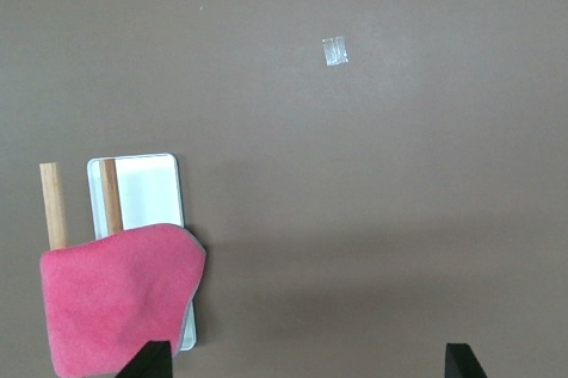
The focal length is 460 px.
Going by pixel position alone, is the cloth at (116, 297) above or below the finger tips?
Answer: above
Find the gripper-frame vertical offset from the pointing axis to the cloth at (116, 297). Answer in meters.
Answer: down by 0.08 meters
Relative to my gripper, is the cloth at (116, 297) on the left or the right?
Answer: left
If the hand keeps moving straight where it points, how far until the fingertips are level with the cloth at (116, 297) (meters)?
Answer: 0.27 meters
